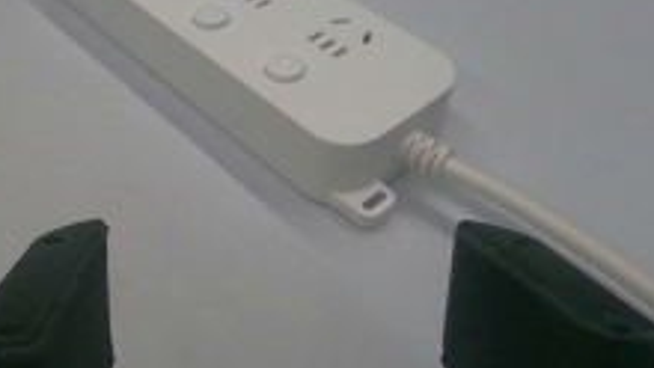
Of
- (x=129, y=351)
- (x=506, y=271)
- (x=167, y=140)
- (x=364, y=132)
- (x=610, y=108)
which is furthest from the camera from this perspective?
(x=610, y=108)

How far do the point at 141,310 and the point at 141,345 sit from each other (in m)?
0.01

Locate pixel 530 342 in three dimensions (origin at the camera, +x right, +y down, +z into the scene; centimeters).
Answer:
(2.5, 2.0, 8.6)

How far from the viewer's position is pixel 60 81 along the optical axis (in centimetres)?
26.6

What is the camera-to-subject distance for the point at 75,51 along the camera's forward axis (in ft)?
0.92

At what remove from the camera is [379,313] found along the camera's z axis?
211 mm

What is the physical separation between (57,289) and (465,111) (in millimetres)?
230

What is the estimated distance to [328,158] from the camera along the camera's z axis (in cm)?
22.1

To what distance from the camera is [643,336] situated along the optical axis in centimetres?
7.5

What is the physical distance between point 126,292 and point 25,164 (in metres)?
0.07

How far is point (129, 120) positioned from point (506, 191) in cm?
14.4

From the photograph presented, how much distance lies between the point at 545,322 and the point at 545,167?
19.3 cm

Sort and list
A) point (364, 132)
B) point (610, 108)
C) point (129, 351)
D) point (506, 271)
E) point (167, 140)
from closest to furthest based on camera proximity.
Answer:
point (506, 271) < point (129, 351) < point (364, 132) < point (167, 140) < point (610, 108)

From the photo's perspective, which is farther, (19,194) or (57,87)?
(57,87)

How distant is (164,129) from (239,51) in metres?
0.04

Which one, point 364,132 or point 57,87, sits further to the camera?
point 57,87

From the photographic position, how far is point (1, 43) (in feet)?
0.92

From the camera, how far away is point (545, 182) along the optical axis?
26.0 cm

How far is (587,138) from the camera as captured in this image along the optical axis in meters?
0.28

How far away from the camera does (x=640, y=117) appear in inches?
11.52

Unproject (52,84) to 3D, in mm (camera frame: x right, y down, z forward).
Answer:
(-118, -43, 265)

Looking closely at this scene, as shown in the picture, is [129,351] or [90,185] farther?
[90,185]

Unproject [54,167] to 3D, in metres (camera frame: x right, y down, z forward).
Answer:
(-0.104, -0.007, 0.234)
